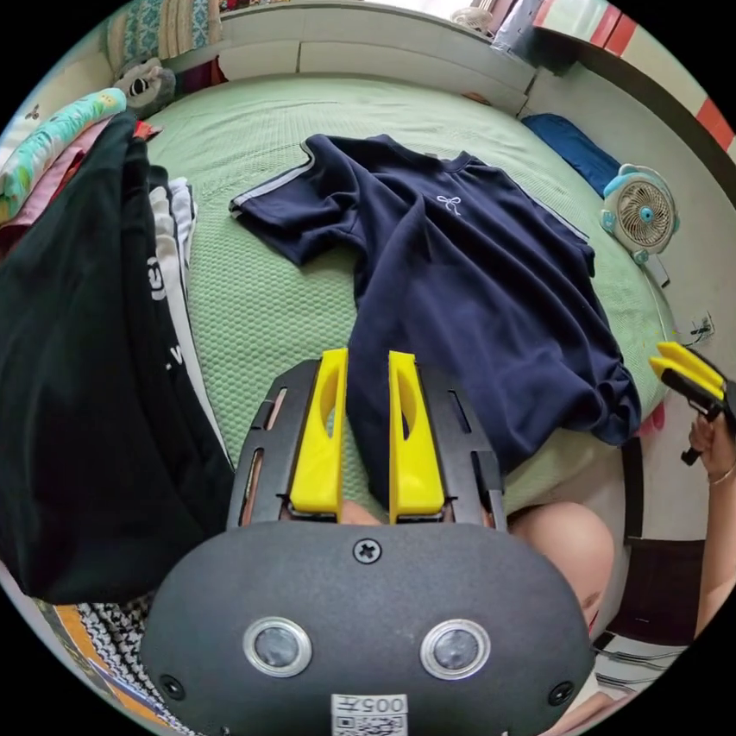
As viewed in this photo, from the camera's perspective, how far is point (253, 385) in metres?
0.237

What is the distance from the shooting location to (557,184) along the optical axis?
1.756 ft

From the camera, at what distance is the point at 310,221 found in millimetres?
280

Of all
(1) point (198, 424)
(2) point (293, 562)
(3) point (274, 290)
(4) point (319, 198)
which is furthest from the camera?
(4) point (319, 198)

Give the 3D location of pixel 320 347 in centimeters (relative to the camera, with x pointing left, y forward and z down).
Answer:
(5.1, 25.8, -2.2)

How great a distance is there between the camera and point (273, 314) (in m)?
0.255

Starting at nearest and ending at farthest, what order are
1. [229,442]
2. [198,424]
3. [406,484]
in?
[406,484] → [198,424] → [229,442]

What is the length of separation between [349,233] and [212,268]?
179mm

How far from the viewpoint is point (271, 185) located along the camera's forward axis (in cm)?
30.1

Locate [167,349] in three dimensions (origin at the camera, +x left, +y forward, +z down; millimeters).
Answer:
(158, 154, -14)

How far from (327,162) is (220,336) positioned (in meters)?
0.297

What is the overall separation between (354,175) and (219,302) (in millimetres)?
253

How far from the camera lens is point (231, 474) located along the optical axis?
17.7 centimetres

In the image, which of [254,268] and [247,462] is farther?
[254,268]

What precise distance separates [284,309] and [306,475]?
226 mm

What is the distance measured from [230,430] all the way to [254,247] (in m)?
0.224

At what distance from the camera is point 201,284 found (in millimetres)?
247

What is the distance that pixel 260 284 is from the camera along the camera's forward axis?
259mm

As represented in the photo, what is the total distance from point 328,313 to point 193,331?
6.27 inches

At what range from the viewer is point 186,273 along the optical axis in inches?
8.58

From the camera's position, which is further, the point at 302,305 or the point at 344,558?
the point at 302,305

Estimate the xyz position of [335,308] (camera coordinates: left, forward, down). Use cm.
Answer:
(3.8, 27.1, -6.8)

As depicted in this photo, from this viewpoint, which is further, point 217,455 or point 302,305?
point 302,305
